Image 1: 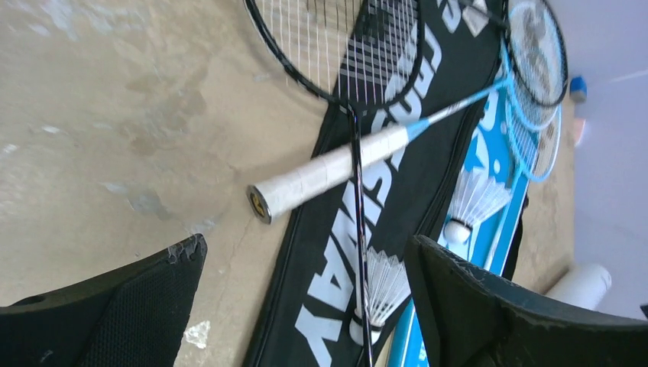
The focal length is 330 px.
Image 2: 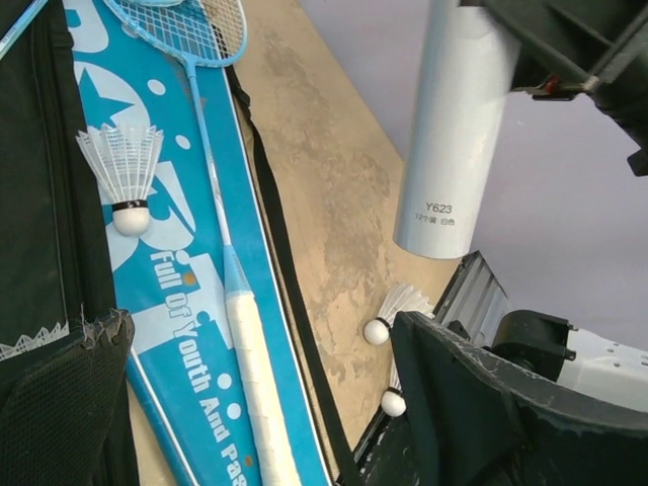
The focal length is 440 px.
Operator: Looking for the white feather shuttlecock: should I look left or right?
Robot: left
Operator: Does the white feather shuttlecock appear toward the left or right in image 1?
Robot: right
